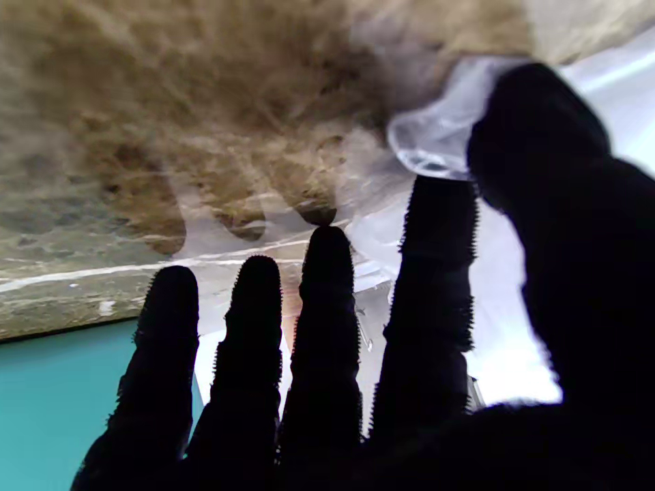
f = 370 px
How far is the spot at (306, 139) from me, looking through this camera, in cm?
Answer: Around 7.8 centimetres
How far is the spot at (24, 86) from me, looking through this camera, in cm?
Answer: Around 4.6 centimetres
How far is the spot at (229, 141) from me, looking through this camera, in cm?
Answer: Around 7.1 centimetres
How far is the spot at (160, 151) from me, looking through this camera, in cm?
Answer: Around 6.8 centimetres
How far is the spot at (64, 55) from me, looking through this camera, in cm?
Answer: Around 4.4 centimetres
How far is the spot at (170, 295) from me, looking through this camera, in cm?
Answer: Around 10.3 centimetres
